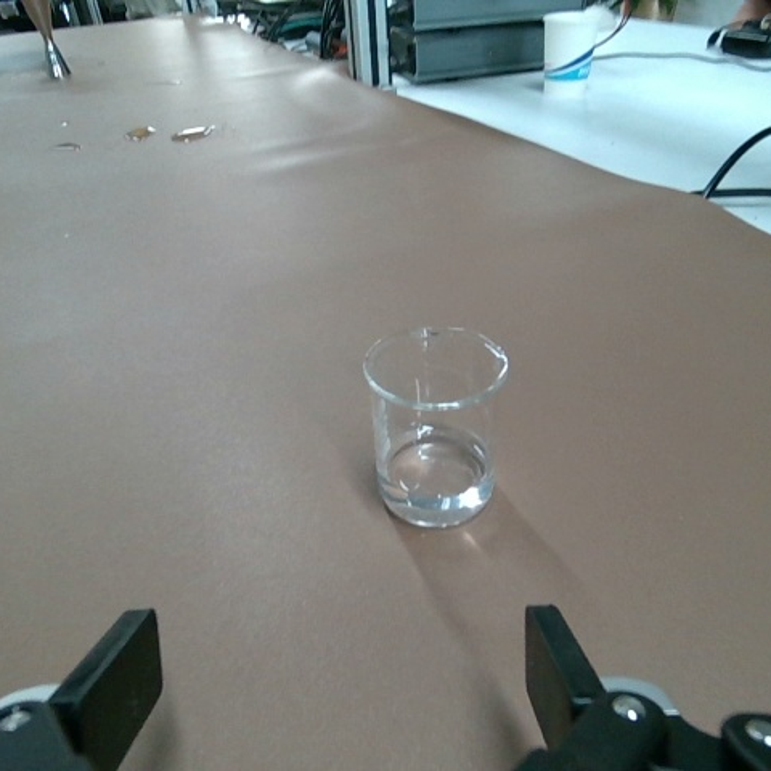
[INFO] longest extent of the cup (cm): 7.5
[INFO] distance camera to the cup (cm): 22.0
[INFO] the cup width (cm): 4.3
